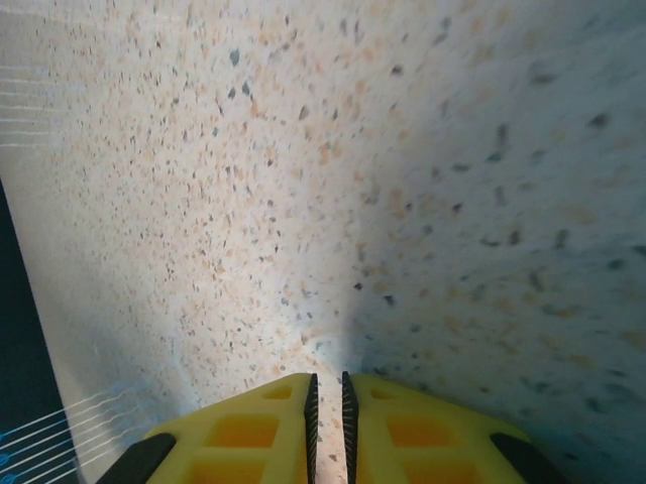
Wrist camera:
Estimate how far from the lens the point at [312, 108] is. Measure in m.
I'd estimate 0.086 m.
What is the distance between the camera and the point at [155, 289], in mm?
About 184 mm.
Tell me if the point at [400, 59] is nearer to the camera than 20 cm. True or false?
true
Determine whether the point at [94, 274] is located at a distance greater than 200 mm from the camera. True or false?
true
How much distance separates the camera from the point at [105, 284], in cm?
Maybe 25.1 cm.
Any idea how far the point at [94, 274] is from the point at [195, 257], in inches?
~6.5 in
